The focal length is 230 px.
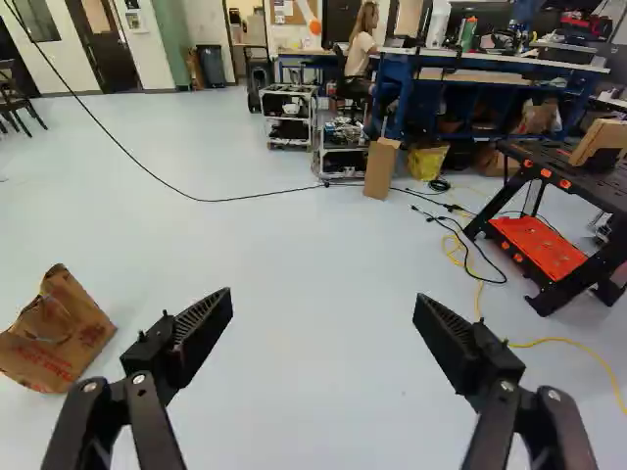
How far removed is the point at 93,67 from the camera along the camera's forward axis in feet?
18.62

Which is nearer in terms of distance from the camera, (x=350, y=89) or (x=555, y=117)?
(x=555, y=117)

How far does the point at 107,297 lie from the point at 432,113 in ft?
8.91

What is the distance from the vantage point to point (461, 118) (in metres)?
2.17

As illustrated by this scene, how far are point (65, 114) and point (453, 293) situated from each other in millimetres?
6959

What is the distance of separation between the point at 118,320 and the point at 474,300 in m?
1.81

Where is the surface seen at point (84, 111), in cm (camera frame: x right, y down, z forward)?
(-469.4, -259.4, 447.9)

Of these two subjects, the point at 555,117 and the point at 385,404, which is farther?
the point at 555,117

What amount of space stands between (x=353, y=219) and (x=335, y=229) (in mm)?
184

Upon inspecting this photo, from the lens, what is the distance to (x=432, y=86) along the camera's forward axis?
1989 mm

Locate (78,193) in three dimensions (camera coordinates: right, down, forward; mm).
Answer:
(-2174, -443, 2041)

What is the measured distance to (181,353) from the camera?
0.387 feet

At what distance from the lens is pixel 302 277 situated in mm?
1372

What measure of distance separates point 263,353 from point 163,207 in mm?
1584

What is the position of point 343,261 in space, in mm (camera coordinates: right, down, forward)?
(121, 113, 1466)

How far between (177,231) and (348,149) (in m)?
1.52

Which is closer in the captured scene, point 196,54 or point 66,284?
point 66,284

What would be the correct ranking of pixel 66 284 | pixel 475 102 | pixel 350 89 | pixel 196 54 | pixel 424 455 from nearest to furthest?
pixel 424 455 → pixel 66 284 → pixel 475 102 → pixel 350 89 → pixel 196 54

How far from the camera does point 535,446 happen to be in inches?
3.74

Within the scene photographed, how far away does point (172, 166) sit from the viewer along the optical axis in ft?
8.30

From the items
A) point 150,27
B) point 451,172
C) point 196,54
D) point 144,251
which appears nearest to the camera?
point 144,251

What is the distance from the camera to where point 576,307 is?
119.8 cm

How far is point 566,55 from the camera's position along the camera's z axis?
1.85 m
